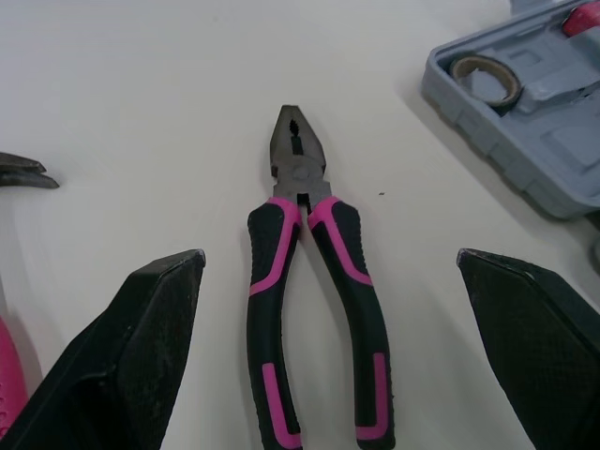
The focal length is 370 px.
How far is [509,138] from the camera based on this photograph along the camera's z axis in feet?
0.59

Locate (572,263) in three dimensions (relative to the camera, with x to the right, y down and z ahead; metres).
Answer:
(0.129, 0.017, 0.173)

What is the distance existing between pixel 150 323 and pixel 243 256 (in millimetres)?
100

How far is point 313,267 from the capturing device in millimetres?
165

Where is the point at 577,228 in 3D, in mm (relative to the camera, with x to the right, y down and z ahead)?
(139, 0, 183)

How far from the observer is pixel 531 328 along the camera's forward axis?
0.231 feet

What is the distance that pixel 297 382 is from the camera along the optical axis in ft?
0.46

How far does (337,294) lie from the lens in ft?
0.52

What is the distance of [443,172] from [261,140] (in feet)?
0.33

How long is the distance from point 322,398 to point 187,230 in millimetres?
92

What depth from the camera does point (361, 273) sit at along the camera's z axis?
14.7 cm

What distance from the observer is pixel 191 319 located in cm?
9.0

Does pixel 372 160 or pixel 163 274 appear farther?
pixel 372 160

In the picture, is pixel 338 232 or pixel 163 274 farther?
pixel 338 232

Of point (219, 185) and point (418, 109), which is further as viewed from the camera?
point (418, 109)

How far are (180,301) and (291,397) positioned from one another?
68mm

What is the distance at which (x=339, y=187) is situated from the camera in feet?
0.61

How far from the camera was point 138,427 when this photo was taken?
0.201 ft

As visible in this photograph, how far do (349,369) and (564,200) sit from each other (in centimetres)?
12.5

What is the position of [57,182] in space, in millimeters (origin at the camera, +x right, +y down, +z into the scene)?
(-118, -22, 177)

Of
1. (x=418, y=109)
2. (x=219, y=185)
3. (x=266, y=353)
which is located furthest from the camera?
(x=418, y=109)

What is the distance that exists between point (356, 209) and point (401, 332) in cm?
6.1

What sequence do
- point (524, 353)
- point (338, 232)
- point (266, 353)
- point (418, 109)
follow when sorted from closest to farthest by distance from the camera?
point (524, 353) < point (266, 353) < point (338, 232) < point (418, 109)
